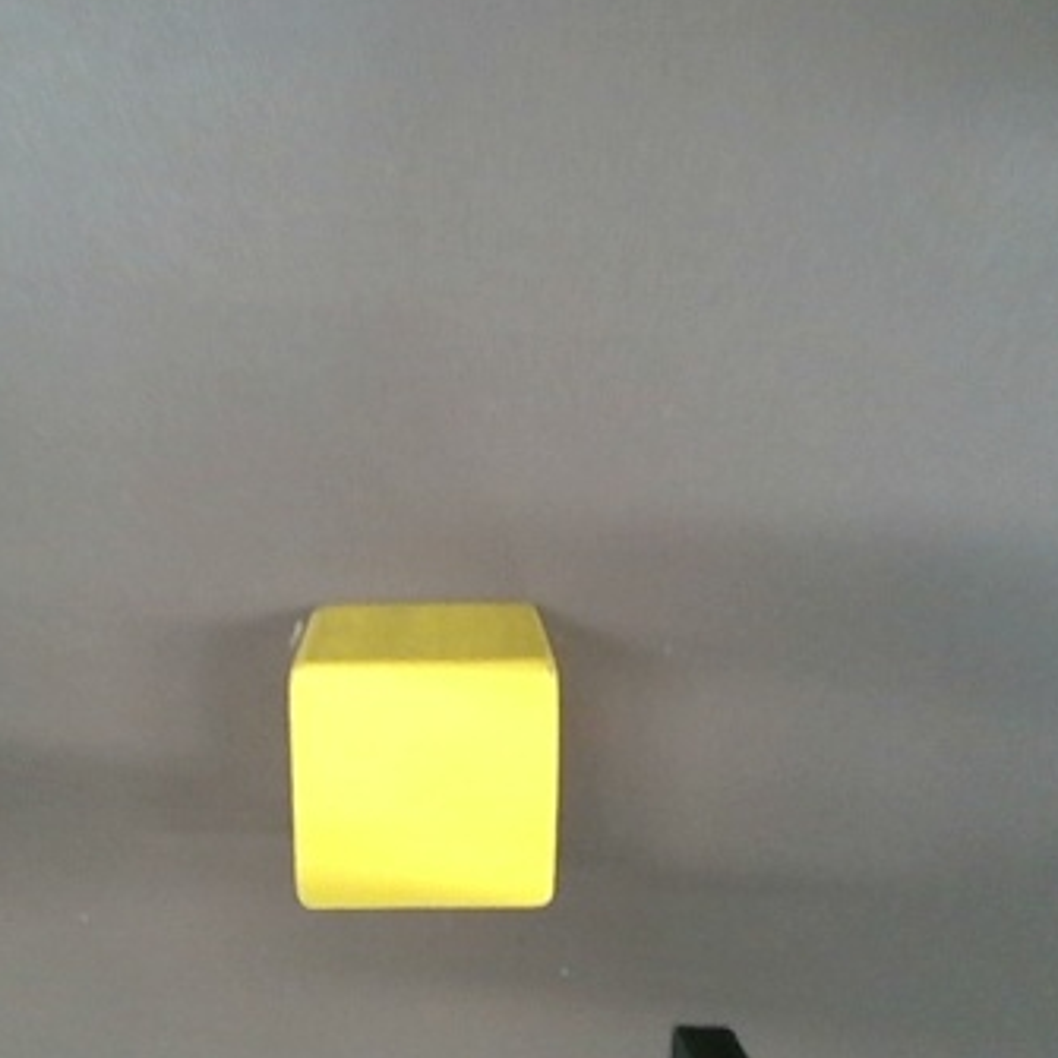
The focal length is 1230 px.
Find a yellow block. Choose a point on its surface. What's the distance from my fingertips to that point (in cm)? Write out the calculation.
Where the fingertips would meet: pixel (322, 1056), depth ≈ 16.4 cm
Yellow block: pixel (424, 756), depth ≈ 22.6 cm
Ahead = object depth − fingertip depth = 22.6 − 16.4 = 6.2 cm
Right of the fingertips ≈ 1.5 cm
Down from the fingertips ≈ -3.3 cm
Total distance = √(ahead² + right² + down²) = √(6.2² + 1.5² + (-3.3)²) = 7.2 cm
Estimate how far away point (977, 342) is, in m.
0.252
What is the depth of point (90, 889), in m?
0.289
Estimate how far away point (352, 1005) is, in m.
0.294
